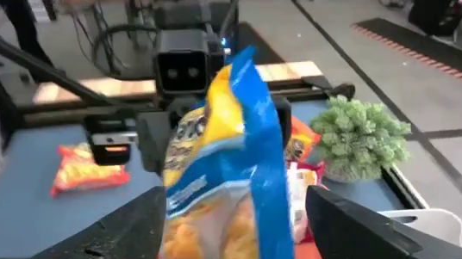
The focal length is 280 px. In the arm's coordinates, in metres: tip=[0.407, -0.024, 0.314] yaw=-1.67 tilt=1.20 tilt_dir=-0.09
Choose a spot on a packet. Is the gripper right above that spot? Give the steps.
Packet: pixel (227, 206)
Going straight down, the gripper lands at: (242, 201)
Error right in the picture ≈ -0.006 m
Error up in the picture ≈ -0.001 m
Picture right, in the arm's axes = (cos(yaw), sin(yaw)) = (cos(-1.67), sin(-1.67)) = (-0.099, -0.995)
Picture up, in the arm's axes = (-sin(yaw), cos(yaw)) = (0.995, -0.099)
Move = error right × picture right + error up × picture up = -0.006 × (-0.099, -0.995) + (-0.001) × (0.995, -0.099) = (0.000, 0.006) m
Target = tip + move = (0.407, -0.024) + (0.000, 0.006) = (0.407, -0.018) m
Distance to move = √(0.000² + 0.006²) = 0.006 m
Lined up (within 0.02 m)? 0.006 < 0.02, so yes
